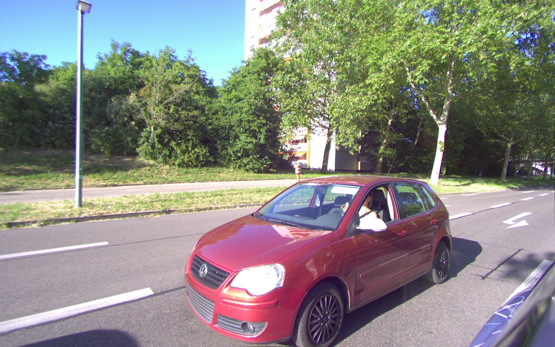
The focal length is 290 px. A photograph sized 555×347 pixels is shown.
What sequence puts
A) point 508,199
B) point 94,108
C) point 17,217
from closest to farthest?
point 17,217, point 508,199, point 94,108

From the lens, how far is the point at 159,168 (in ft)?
60.6

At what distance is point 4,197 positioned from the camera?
10879 mm

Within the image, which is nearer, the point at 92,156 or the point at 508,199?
the point at 508,199

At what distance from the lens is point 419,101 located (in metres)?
27.6

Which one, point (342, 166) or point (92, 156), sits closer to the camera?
point (92, 156)

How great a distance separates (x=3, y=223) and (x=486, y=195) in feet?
76.9

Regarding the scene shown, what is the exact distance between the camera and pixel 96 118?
19027 mm

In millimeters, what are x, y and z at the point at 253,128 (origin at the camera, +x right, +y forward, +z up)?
(-1645, 22709, 3177)

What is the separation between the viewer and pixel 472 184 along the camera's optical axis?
25.3m

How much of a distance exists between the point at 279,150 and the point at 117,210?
18.3m

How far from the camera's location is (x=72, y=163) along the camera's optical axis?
16.6 metres

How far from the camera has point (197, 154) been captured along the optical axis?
20685 mm

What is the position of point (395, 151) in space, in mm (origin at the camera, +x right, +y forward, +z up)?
(16226, 38332, 2435)

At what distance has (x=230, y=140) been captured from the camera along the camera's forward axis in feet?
73.4

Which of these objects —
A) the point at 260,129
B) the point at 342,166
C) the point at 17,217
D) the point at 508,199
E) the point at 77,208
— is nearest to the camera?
the point at 17,217

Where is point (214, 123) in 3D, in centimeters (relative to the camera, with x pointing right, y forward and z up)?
(-454, 2185, 344)

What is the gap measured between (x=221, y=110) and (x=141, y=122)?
5.83m

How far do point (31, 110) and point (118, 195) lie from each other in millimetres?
10573

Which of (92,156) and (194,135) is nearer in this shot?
(92,156)

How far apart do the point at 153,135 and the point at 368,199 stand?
18.4 meters

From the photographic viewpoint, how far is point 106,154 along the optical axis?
1840cm

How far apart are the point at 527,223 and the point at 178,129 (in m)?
19.9
